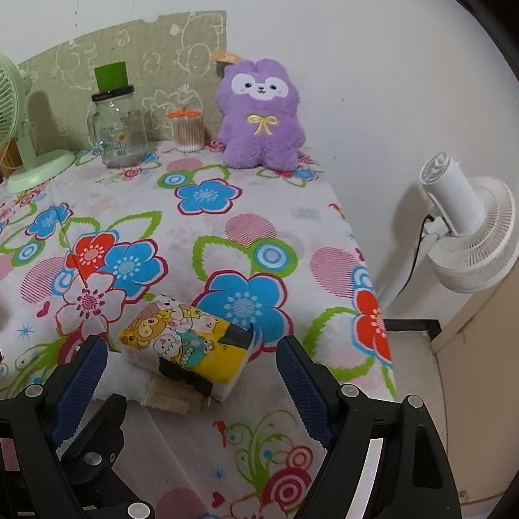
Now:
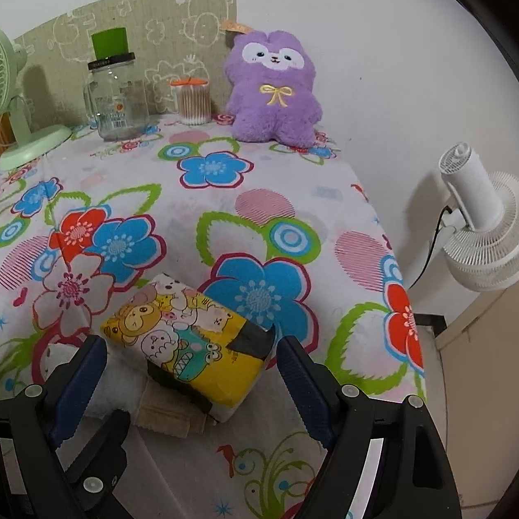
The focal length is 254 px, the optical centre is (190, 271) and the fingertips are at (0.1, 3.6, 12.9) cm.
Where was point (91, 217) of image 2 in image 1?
[101, 241]
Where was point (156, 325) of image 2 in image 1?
[163, 331]
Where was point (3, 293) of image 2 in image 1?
[27, 306]
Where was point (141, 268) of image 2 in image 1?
[147, 284]
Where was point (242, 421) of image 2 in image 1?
[231, 401]
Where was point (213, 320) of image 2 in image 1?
[205, 325]
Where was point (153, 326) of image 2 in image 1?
[160, 332]
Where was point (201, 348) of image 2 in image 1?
[199, 343]
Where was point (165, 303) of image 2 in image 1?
[167, 315]
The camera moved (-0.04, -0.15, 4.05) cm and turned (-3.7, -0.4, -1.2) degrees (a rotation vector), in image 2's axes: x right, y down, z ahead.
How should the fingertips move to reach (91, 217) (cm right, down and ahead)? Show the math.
Match in image 1: (101, 241)
Lens distortion: too large to triangulate
Depth by eye ≈ 22.4 cm
Right of the camera ≈ -9.5 cm
Down from the camera ≈ -5.1 cm
From the fingertips = (right, down, depth) − fingertips = (-9.5, -5.1, 22.4) − (0.1, 3.6, 12.9) = (-9.6, -8.7, 9.5) cm
Between the fingers? no
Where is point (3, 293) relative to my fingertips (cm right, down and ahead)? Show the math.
Match in image 1: (27, 306)
Lens distortion: too large to triangulate
Depth by eye ≈ 17.4 cm
Right of the camera ≈ -16.1 cm
Down from the camera ≈ 1.8 cm
From the fingertips = (right, down, depth) − fingertips = (-16.1, 1.8, 17.4) − (0.1, 3.6, 12.9) = (-16.2, -1.8, 4.5) cm
Between the fingers? no
